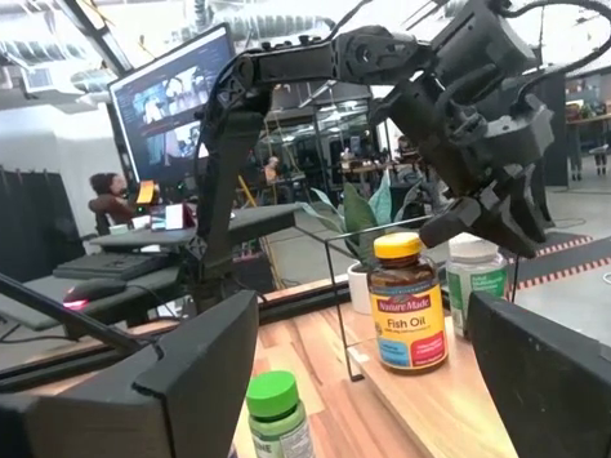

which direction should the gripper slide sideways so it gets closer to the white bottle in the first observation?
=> right
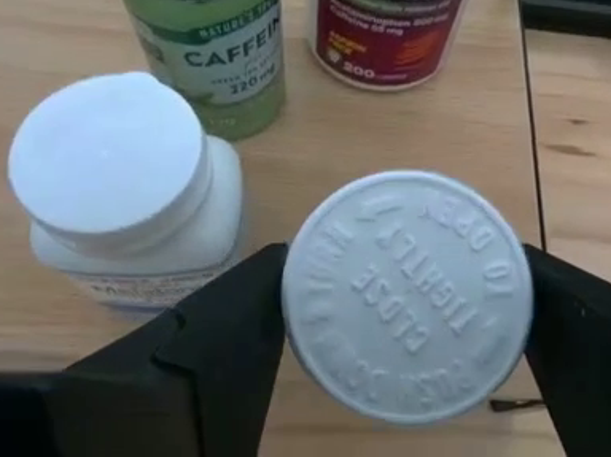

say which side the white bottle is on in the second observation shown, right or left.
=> right
